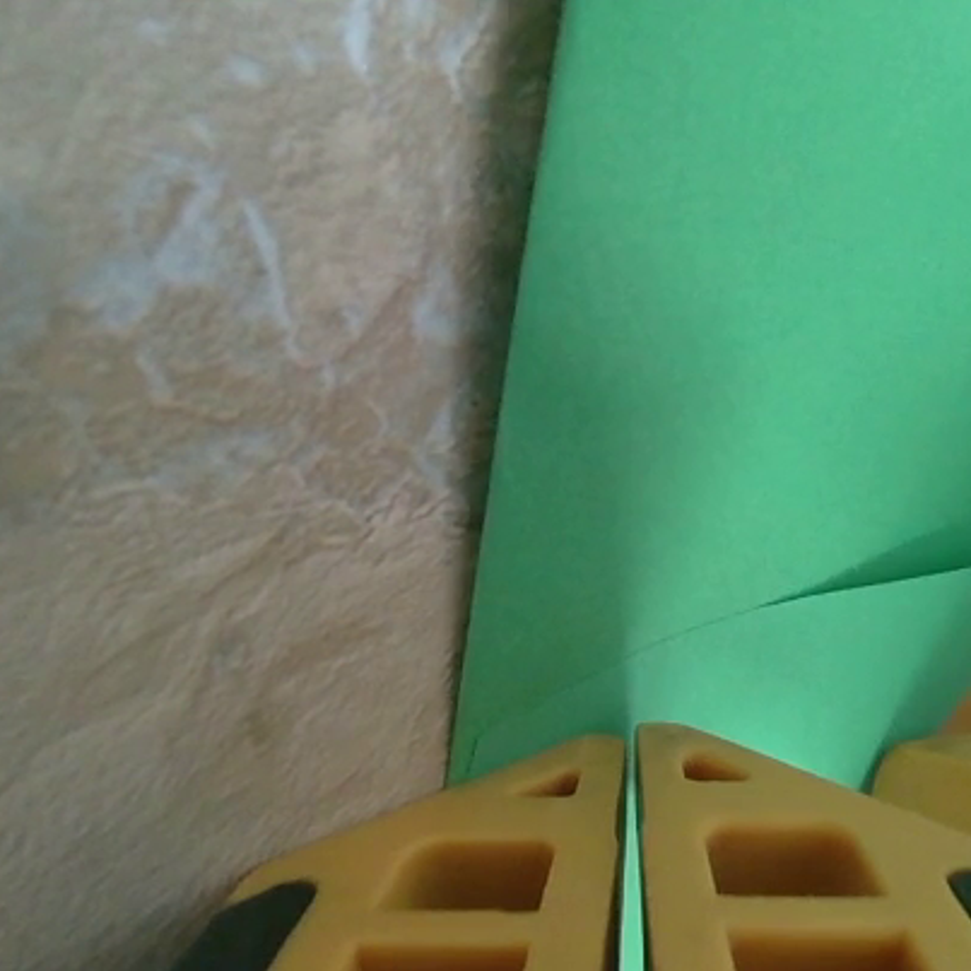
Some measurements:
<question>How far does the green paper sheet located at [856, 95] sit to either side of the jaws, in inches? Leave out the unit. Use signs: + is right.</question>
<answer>0.8</answer>
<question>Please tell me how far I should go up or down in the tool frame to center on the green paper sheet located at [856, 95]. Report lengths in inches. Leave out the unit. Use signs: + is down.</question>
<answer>-2.5</answer>
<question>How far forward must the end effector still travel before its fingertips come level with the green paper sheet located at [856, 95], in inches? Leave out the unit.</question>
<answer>0.5</answer>
